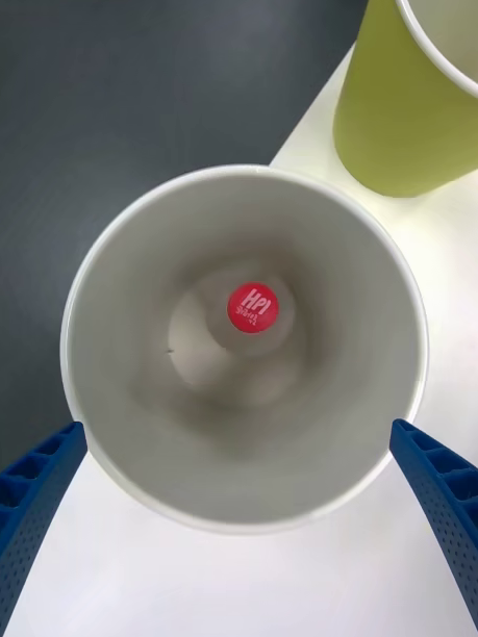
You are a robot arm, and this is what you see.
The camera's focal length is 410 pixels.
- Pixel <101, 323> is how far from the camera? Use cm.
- Its depth is about 26.4 cm.
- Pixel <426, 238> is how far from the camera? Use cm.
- Its depth is about 47.1 cm.
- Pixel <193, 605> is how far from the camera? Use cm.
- Its depth is about 44.7 cm.
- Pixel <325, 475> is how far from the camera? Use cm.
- Its depth is about 25.7 cm.
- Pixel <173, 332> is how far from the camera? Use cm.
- Its depth is about 45.4 cm.
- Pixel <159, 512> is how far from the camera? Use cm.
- Its depth is about 22.5 cm.
